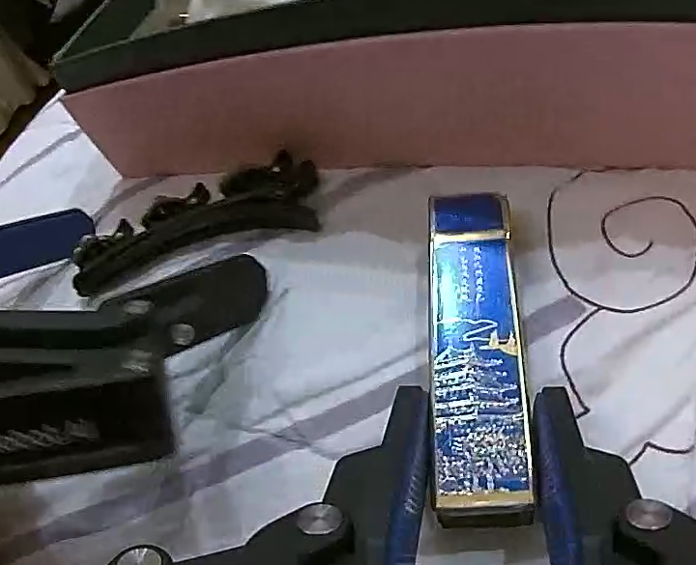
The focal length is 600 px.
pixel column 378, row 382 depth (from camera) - 5.5 inches
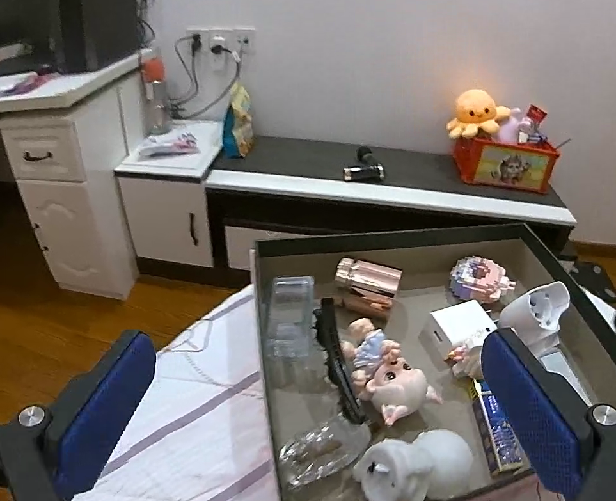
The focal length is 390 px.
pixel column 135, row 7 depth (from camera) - 40.8 inches
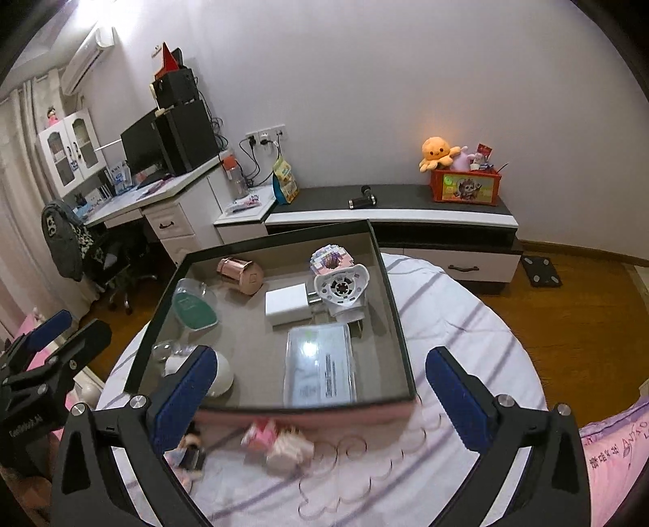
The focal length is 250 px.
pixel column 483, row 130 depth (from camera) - 34.3 inches
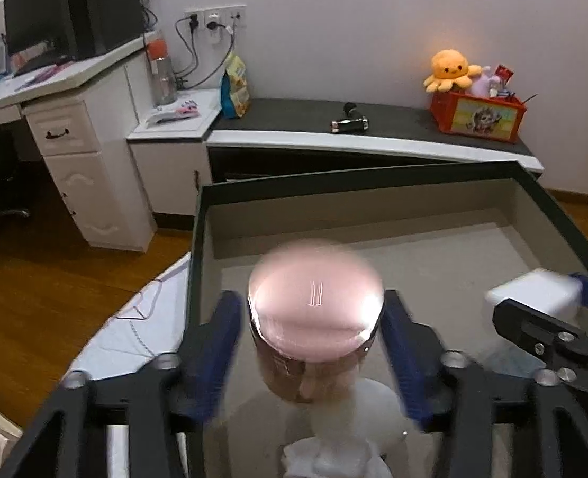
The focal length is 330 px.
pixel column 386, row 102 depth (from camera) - 46.4 inches
